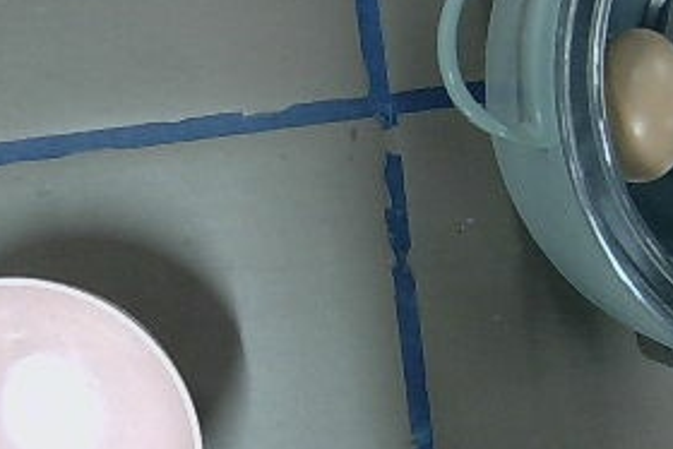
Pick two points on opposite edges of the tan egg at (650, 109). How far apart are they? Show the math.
Physical size ≈ 5.6 cm
Edge pixels: (642, 31), (658, 176)
Size in the image = √((658 − 642)² + (176 − 31)²) = 146 px
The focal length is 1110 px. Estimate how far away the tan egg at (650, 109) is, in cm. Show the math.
Depth = focal length × physical size ÷ size in the image = 1110 × 5.6 ÷ 146 = 42.6 cm
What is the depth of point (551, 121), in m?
0.375
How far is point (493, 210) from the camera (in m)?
0.506
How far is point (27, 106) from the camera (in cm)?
50.4
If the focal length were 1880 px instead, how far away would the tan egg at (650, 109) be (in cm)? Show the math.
Depth = focal length × physical size ÷ size in the image = 1880 × 5.6 ÷ 146 = 72.1 cm
